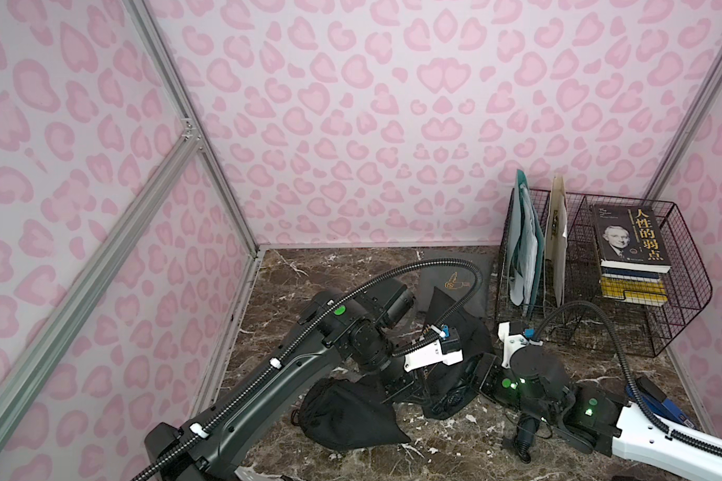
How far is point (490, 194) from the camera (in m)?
1.14
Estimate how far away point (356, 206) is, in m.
1.17
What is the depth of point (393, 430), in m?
0.82
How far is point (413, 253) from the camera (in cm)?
122.3
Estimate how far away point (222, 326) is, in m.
1.11
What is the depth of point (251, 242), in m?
1.25
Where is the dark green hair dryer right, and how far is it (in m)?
(520, 442), 0.832 m
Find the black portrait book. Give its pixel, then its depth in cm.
(629, 236), 94.0 cm
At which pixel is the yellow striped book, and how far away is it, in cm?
(648, 285), 95.3 cm
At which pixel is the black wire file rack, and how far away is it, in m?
(599, 258), 0.894 m
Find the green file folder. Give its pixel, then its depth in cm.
(527, 273), 91.9 cm
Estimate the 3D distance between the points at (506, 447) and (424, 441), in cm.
17.7
